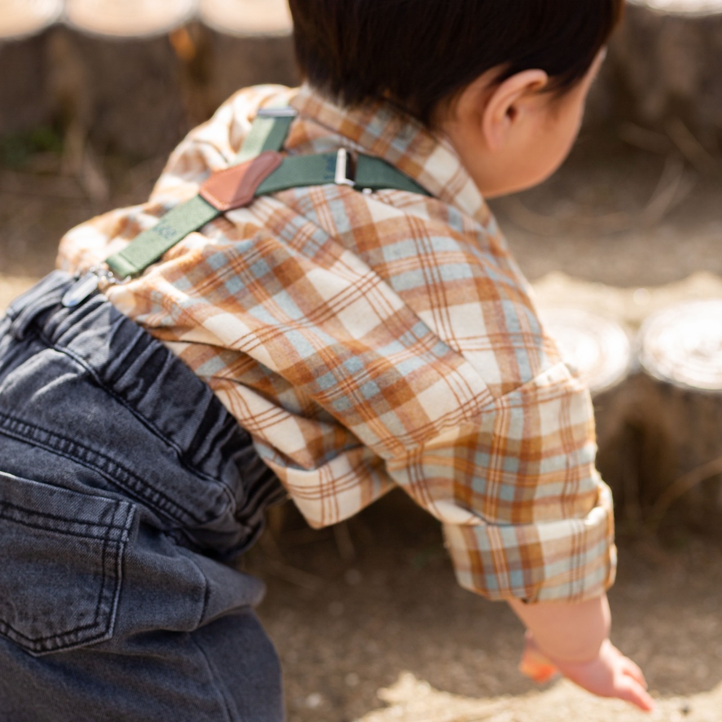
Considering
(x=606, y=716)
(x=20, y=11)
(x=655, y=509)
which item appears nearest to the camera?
(x=606, y=716)

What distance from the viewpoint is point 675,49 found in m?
2.20

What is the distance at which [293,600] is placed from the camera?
1.63m

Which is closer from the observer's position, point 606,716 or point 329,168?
point 329,168

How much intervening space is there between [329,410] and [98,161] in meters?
2.03

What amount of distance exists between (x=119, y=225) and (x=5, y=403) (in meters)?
0.25

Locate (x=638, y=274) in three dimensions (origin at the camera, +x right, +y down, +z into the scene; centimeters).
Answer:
(65, -20, 211)

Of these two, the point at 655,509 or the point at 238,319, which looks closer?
the point at 238,319

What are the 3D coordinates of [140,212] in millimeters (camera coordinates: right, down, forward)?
(-241, -163, 986)

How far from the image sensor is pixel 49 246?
2.35m

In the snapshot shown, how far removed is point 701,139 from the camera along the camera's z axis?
7.82 feet

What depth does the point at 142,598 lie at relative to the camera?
83 cm

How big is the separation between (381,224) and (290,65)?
158 centimetres

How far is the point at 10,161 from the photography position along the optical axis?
2574mm

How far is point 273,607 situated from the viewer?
1.62 meters

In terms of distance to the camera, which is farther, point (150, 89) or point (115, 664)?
point (150, 89)

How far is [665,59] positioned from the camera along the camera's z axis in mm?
2236

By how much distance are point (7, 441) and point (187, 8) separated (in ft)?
6.18

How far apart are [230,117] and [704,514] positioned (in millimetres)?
1138

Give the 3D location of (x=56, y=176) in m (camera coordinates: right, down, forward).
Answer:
(-0.87, -0.53, 2.57)

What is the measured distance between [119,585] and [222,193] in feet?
1.32

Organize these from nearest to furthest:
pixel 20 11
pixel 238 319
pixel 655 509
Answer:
pixel 238 319 < pixel 655 509 < pixel 20 11

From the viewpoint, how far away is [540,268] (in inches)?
84.2
